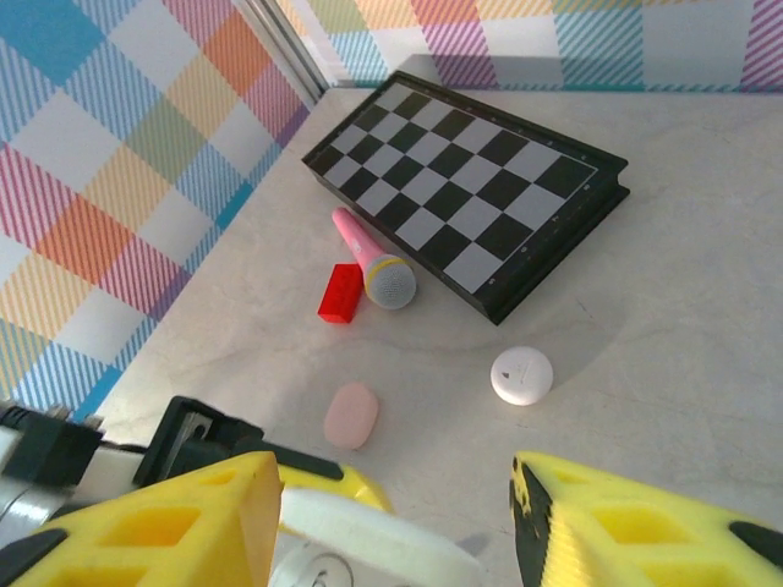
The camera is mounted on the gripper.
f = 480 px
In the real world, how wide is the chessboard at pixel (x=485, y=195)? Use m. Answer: Around 0.184 meters, I'd say.
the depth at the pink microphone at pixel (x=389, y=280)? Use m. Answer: Close to 0.469 meters.
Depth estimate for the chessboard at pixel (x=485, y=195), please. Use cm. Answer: Close to 46.9 centimeters.
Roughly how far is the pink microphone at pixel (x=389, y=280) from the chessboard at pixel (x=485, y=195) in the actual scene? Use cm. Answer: Best guess: 12.5 centimeters.
